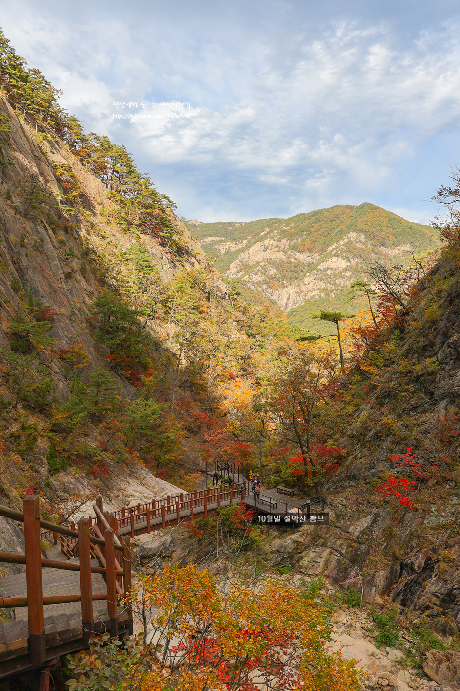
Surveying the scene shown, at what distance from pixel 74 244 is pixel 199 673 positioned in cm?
3020

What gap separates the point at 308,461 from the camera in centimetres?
1811

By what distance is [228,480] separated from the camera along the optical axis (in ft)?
71.3

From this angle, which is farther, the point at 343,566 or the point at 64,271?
the point at 64,271

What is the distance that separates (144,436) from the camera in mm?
22938

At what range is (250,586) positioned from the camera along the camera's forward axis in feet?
46.0

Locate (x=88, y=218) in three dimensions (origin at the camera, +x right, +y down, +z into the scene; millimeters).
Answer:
(-13882, -12501, 35094)

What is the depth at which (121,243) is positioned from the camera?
37719 millimetres

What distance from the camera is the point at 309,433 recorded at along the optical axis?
1892cm

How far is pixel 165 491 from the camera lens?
1928cm

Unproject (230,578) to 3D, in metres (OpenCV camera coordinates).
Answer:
(0.03, 9.22, 14.12)

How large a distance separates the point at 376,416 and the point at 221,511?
8334 millimetres

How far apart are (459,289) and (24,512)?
17.2 m

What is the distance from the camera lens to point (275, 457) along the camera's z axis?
1988 centimetres

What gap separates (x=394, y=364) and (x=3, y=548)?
17.3 meters

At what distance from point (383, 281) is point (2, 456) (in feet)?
64.4

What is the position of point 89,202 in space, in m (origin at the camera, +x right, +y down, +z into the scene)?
(-15.03, -15.26, 38.25)

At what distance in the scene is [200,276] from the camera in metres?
43.7

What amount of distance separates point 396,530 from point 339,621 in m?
3.42

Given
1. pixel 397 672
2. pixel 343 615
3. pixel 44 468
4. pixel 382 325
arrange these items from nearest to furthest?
pixel 397 672 → pixel 343 615 → pixel 44 468 → pixel 382 325

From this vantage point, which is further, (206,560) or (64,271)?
(64,271)

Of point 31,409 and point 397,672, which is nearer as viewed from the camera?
point 397,672

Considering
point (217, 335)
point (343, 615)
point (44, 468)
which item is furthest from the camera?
point (217, 335)
